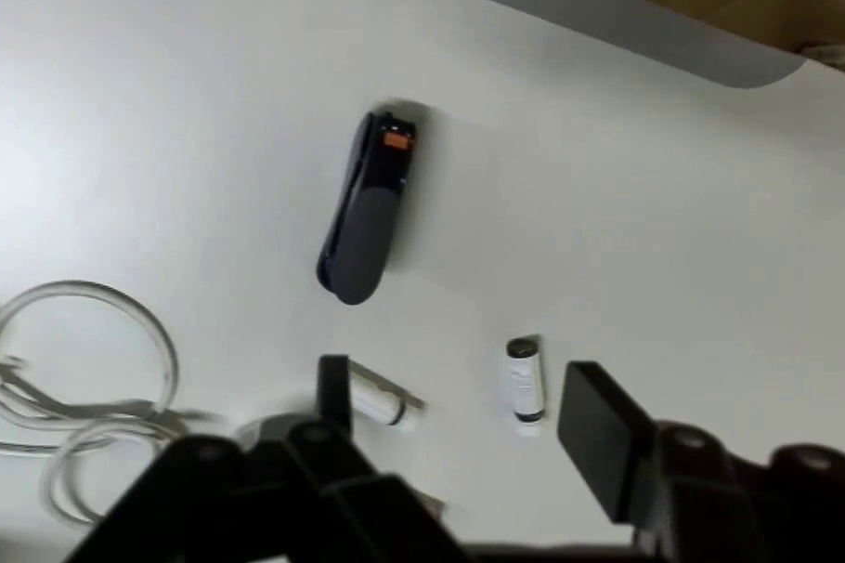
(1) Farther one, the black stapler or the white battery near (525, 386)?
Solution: the white battery
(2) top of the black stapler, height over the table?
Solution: roughly 5.6 cm
